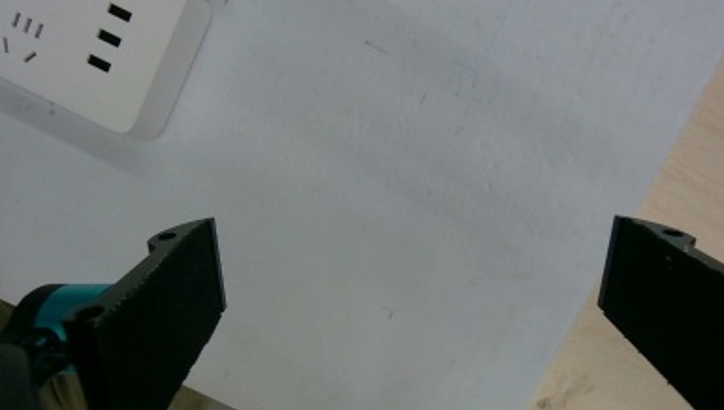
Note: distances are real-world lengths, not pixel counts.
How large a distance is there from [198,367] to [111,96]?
166 mm

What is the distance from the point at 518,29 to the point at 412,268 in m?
0.15

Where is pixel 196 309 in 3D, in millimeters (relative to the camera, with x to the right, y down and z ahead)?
(-36, 23, 90)

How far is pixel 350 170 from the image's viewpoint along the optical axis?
0.794ft

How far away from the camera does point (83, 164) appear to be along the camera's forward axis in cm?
24.6

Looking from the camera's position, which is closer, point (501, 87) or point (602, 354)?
point (501, 87)

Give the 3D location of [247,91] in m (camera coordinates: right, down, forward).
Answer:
(-0.067, -0.066, 0.240)

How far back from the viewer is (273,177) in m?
0.24

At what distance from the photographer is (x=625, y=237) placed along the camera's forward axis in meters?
0.09

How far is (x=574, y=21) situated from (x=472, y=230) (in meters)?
0.13

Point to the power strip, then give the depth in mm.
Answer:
(81, 49), 211 mm

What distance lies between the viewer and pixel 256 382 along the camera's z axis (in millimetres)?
256

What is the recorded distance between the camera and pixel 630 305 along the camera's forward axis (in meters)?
0.09

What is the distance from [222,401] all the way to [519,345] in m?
0.19

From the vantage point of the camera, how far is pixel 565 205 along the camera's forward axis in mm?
242

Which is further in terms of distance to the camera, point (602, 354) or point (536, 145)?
point (602, 354)

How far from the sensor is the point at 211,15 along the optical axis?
23.6 centimetres
